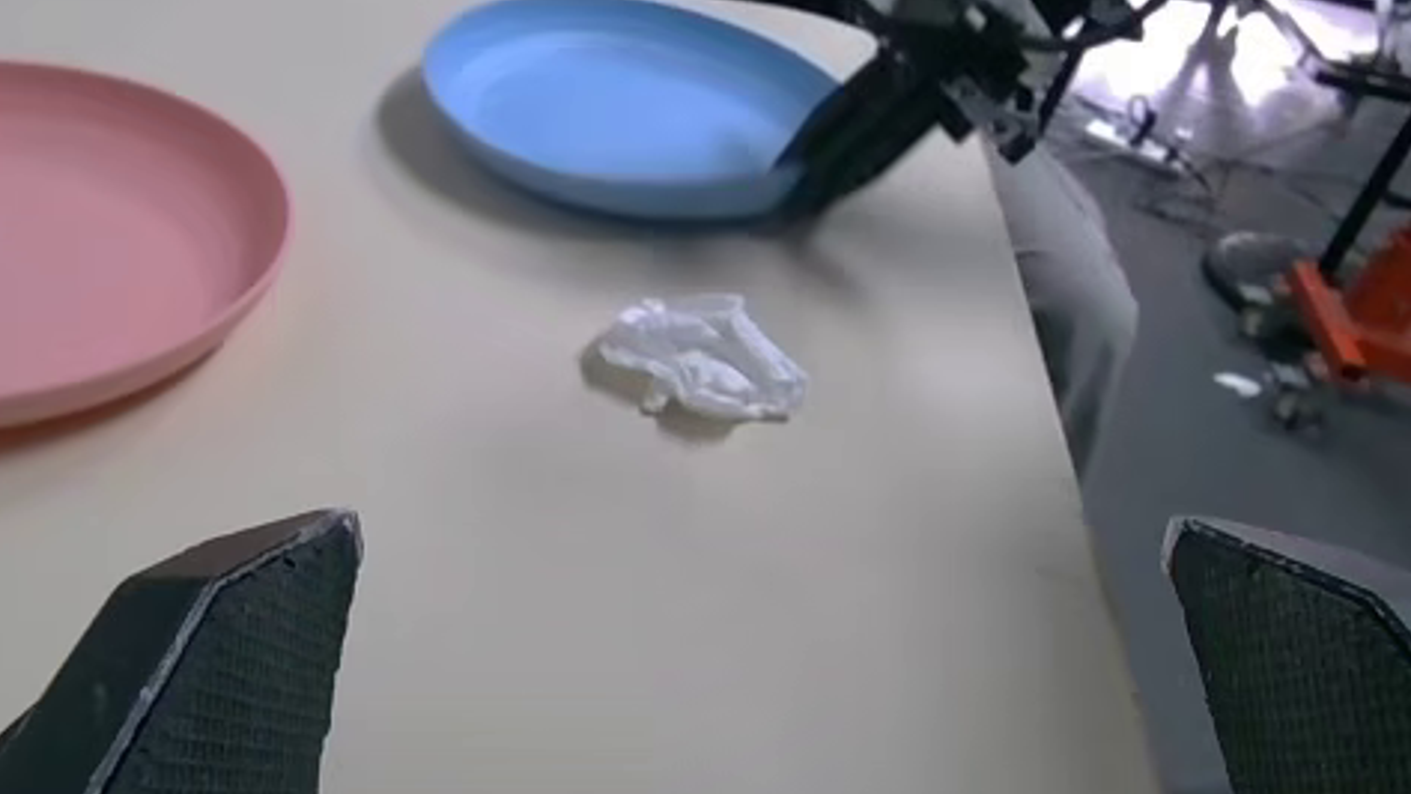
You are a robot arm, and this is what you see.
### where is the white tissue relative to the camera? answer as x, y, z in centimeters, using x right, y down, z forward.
(1.4, -2.8, 37.9)

